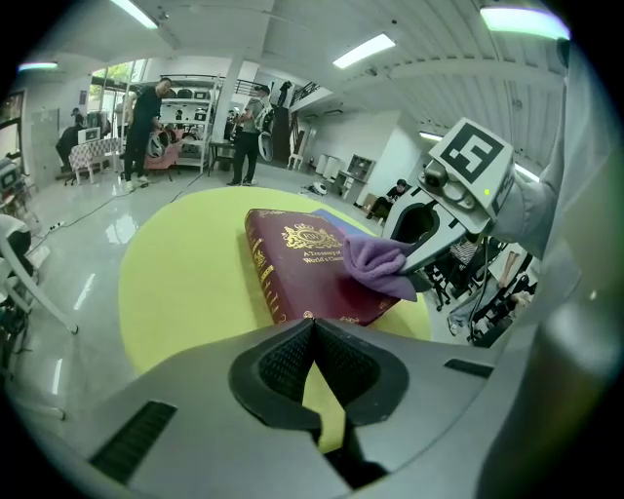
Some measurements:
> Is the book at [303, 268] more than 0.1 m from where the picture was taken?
yep
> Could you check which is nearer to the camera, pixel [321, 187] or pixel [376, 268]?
pixel [376, 268]
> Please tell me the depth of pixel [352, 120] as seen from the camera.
3.93 m
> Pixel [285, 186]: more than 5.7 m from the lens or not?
nope
